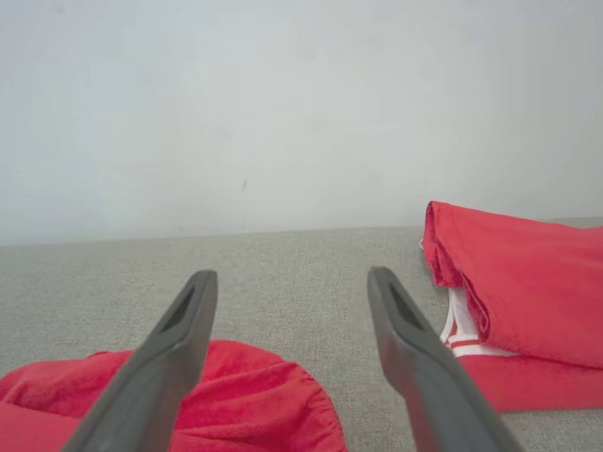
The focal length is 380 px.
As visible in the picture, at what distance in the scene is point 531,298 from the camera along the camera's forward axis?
0.229 metres

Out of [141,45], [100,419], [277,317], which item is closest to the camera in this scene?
[100,419]

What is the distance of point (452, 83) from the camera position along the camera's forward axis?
0.480m

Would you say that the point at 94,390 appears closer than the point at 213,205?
Yes

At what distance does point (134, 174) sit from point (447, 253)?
18.91 inches

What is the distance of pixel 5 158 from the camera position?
0.594 meters

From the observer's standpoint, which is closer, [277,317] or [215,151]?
[277,317]

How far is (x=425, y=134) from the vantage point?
509 mm

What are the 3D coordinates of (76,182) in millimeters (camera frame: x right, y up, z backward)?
(-353, 66, -598)

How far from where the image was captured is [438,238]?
30.6 centimetres

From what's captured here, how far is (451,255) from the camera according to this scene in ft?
0.909

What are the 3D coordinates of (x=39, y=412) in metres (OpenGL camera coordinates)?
(-0.116, -0.082, -0.156)

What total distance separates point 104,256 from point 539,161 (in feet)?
1.812

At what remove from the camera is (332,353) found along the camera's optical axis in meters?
0.243

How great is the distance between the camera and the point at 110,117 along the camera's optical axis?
21.55 inches

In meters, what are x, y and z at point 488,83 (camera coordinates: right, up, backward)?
(0.226, 0.172, -0.475)

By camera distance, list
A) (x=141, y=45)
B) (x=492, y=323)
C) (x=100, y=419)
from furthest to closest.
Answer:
(x=141, y=45)
(x=492, y=323)
(x=100, y=419)

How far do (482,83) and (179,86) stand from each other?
38.2 centimetres

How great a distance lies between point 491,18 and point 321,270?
35.4cm

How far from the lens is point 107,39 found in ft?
1.652

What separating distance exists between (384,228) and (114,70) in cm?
40.8

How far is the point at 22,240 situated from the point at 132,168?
277 millimetres

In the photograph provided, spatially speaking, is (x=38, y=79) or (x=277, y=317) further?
(x=38, y=79)
